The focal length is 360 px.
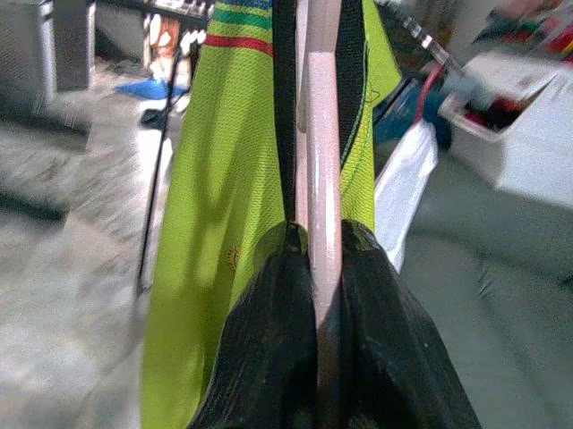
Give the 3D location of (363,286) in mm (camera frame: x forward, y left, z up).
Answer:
(64, -14, -13)

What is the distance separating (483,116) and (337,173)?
3.606 feet

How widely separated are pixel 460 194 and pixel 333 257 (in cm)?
88.4

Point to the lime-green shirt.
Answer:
(216, 215)

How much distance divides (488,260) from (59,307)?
1096mm

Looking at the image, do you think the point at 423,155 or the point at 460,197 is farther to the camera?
the point at 460,197

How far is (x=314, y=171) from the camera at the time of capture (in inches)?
2.91

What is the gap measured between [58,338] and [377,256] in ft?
3.391

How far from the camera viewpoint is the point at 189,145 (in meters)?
0.151

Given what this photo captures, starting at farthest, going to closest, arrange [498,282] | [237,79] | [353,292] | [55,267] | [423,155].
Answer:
1. [55,267]
2. [498,282]
3. [423,155]
4. [237,79]
5. [353,292]

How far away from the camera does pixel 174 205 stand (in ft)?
0.533

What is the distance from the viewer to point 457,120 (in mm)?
1019

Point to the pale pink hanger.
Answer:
(322, 152)

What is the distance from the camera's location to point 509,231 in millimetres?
866

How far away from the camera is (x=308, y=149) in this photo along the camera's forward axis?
0.077m

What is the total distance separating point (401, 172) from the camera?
473 millimetres

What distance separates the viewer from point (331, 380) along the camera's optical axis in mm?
65

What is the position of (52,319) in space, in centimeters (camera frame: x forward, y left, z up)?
(91.5, 58.6, -27.5)

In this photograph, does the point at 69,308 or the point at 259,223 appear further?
the point at 69,308
